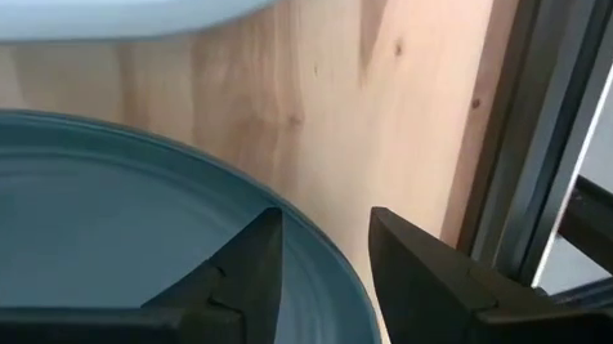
[request] Should the TCP slide left or right to align with the plate at [45, 210]?
[reply] left
[request] how much further forward from fingertips to the plate at [45, 210]
Report lengths in cm.
[reply] 0.8
